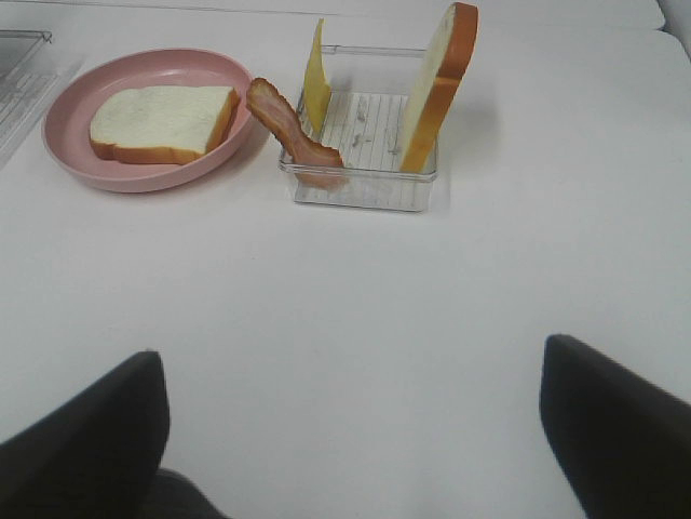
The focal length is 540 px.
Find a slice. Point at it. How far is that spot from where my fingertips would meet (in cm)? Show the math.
Where the fingertips would meet: at (346, 380), depth: about 12.0 cm
Slice: at (162, 123), depth: about 51.7 cm
Ahead = object depth - fingertip depth = 51.7 - 12.0 = 39.7 cm
Right of the fingertips: about -17.4 cm
Down from the fingertips: about -14.2 cm
Straight-line distance = sqrt(ahead^2 + right^2 + down^2) = sqrt(39.7^2 + (-17.4)^2 + (-14.2)^2) = 45.6 cm
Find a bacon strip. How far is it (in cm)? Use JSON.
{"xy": [267, 105], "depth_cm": 43.8}
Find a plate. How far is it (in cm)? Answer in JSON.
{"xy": [190, 67], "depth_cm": 59.9}
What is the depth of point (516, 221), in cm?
46.2
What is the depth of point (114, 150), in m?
0.504
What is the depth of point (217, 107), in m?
0.534
